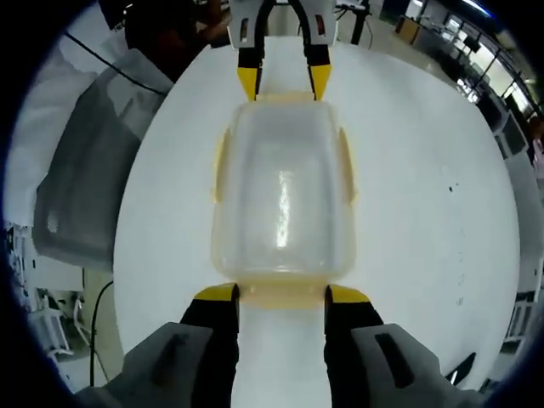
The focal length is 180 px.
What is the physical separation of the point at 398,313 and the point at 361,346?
0.662ft

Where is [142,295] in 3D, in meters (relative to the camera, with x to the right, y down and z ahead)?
(-0.200, 0.130, 0.183)

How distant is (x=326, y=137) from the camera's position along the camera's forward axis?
210mm

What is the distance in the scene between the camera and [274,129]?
0.690ft

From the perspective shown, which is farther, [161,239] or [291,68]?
[291,68]

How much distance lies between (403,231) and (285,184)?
6.73 inches

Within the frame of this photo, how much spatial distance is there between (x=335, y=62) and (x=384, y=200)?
0.346 metres

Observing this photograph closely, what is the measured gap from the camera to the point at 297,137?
0.685ft

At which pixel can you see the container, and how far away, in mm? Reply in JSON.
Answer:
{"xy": [283, 199], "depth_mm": 192}

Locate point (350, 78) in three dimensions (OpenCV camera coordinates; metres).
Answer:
(0.151, -0.271, 0.289)

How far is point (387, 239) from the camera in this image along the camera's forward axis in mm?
199

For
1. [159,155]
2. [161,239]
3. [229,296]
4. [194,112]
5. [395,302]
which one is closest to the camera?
[229,296]

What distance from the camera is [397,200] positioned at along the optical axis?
0.213 meters

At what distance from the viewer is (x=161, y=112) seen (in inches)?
10.93

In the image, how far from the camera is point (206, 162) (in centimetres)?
23.5

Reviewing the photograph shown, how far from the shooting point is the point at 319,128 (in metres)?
0.210

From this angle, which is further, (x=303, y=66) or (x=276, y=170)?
(x=303, y=66)

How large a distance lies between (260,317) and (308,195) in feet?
0.489
